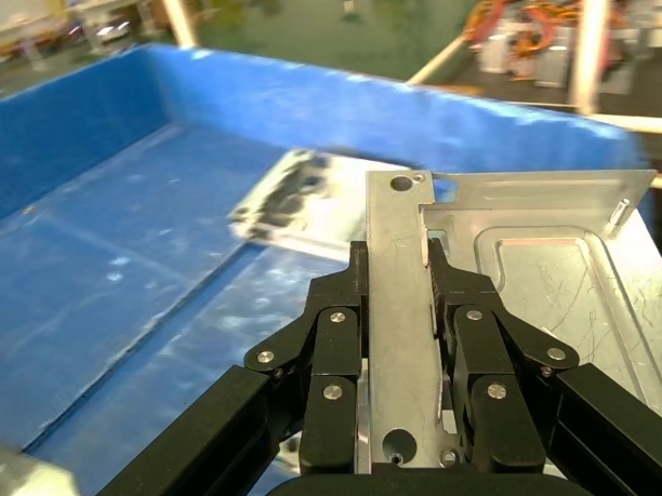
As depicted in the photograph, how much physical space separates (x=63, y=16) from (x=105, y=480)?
4.421 m

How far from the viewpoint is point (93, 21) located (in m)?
3.920

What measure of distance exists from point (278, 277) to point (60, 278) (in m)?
0.171

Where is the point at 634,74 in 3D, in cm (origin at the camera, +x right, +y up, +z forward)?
(76.1, 43.9, 112.1)

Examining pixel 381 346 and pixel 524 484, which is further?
pixel 381 346

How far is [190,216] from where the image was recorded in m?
0.425

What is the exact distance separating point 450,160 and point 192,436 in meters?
0.367

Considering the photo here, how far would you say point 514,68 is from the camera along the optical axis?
1214 mm

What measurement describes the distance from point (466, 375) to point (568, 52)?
4.172 ft

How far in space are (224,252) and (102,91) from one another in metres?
0.246

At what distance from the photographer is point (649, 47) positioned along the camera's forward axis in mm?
1197

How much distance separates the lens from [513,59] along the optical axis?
47.66 inches

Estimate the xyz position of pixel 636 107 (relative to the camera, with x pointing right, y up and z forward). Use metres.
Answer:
(0.673, 0.311, 0.984)

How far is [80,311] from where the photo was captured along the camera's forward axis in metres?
0.349

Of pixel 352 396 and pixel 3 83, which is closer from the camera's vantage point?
pixel 352 396

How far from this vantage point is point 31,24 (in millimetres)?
3621

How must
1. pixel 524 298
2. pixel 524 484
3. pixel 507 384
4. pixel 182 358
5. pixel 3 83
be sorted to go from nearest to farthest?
pixel 524 484 < pixel 507 384 < pixel 524 298 < pixel 182 358 < pixel 3 83

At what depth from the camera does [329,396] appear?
0.095 meters

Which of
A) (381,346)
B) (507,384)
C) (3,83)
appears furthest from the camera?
(3,83)

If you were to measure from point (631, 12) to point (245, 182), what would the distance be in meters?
1.124

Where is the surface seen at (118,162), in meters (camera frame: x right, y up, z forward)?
(-0.219, 0.089, 0.507)

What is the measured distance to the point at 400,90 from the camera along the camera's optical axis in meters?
0.408
